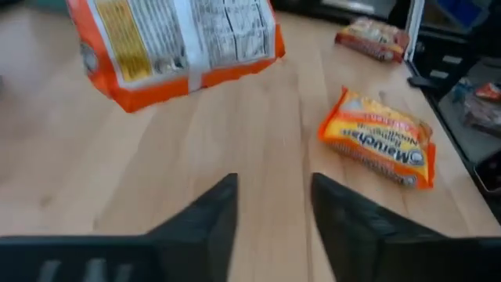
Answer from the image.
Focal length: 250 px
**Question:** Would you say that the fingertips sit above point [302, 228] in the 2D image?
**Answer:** Yes.

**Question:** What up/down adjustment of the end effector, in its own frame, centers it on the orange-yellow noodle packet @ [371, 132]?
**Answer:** 3.6 centimetres down.

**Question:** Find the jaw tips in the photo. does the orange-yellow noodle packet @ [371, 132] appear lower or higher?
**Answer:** Higher.

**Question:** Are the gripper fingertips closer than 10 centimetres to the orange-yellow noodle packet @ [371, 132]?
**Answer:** No.

